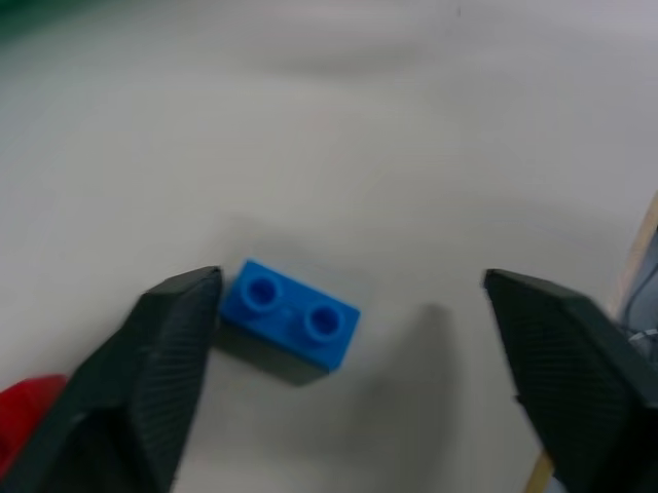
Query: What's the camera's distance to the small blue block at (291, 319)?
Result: About 9.5 cm
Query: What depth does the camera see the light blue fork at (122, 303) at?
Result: No light blue fork in this image
